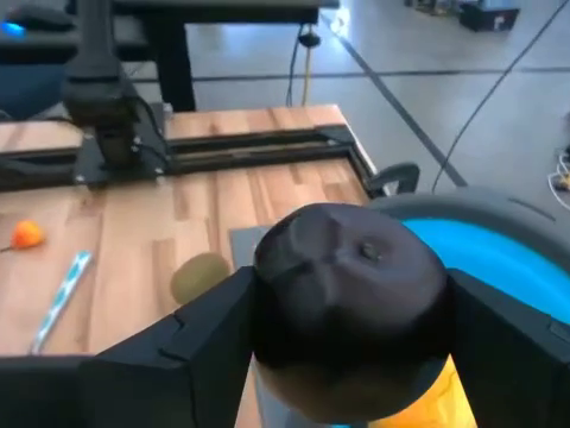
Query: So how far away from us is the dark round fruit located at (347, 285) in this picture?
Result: ~0.087 m.
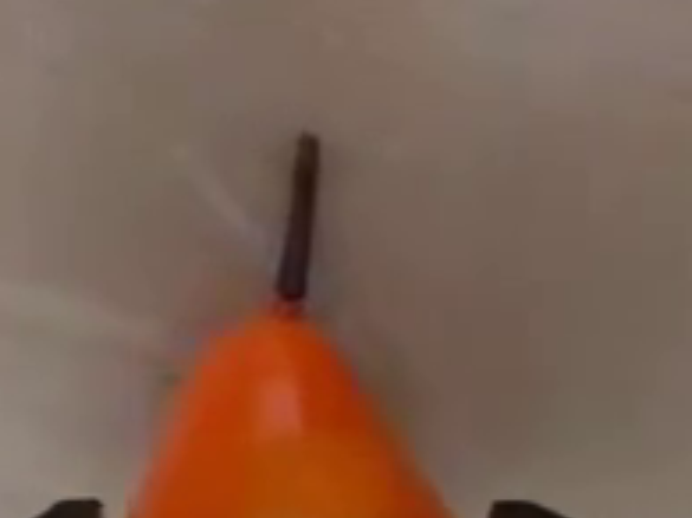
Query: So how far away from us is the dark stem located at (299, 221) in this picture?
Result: ~0.104 m.
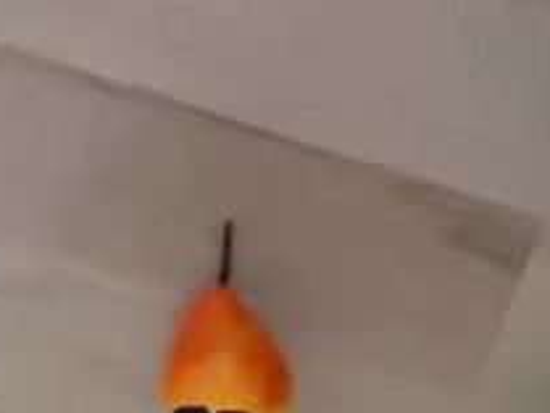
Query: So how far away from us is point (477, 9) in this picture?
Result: ~0.213 m.
